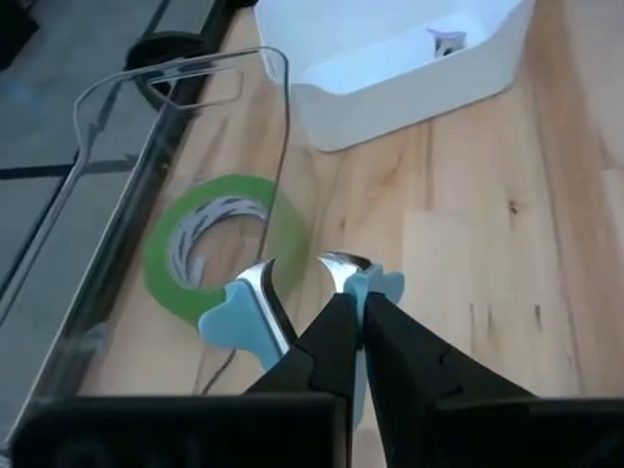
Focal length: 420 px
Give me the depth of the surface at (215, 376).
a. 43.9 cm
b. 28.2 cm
b
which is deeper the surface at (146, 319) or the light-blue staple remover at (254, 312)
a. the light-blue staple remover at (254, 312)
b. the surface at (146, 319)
b
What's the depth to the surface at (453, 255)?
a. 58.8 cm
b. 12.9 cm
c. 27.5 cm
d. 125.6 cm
c
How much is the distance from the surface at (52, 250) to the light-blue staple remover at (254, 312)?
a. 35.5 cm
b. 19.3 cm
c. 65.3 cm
a
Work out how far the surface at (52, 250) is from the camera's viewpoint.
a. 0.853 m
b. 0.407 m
b
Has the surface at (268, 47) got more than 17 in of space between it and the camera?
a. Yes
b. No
b
